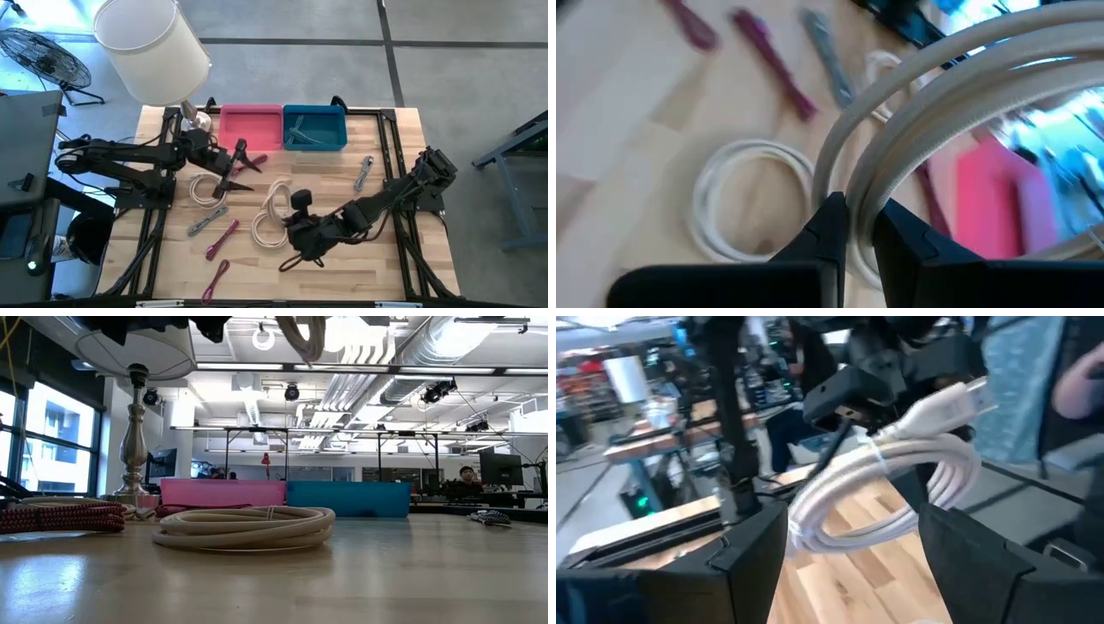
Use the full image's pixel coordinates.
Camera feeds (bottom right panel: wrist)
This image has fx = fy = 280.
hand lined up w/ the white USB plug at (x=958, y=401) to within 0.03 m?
Nope
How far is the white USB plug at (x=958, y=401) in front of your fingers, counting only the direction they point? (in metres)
0.056 m along the approach axis.
